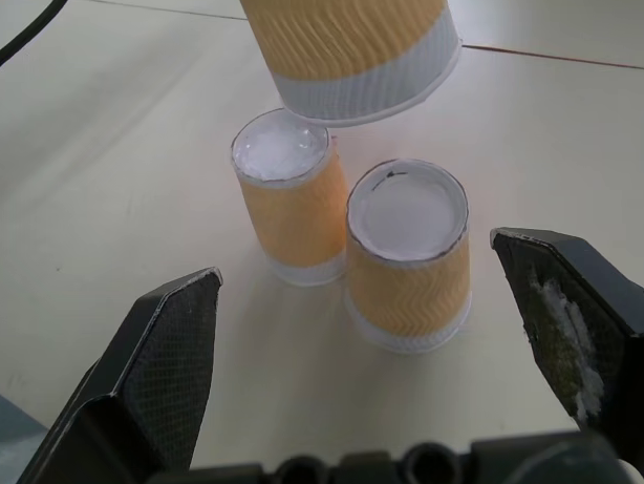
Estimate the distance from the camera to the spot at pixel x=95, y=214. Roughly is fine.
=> 30 cm
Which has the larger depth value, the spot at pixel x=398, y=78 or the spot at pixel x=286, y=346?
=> The spot at pixel x=286, y=346
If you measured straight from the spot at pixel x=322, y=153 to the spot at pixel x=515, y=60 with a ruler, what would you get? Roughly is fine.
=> 26 cm
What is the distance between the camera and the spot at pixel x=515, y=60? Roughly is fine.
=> 35 cm
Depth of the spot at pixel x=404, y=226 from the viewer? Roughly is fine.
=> 17 cm
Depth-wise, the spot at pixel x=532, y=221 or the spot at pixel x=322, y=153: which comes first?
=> The spot at pixel x=322, y=153
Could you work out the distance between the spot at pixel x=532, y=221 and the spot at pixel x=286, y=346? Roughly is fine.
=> 17 cm
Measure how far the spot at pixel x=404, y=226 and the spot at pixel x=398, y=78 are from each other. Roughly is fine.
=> 6 cm
